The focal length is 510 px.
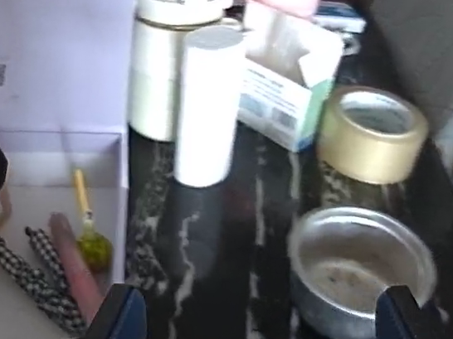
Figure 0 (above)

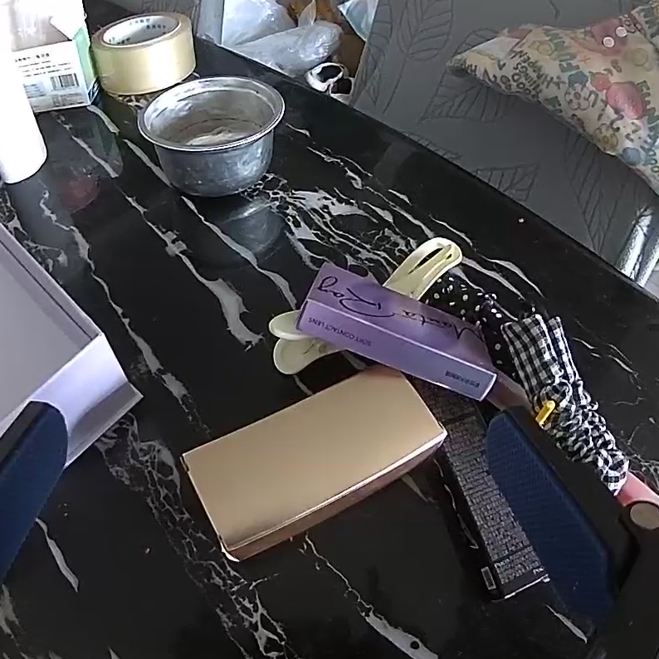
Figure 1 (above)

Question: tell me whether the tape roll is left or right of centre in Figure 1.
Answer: left

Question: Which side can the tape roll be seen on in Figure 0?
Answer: right

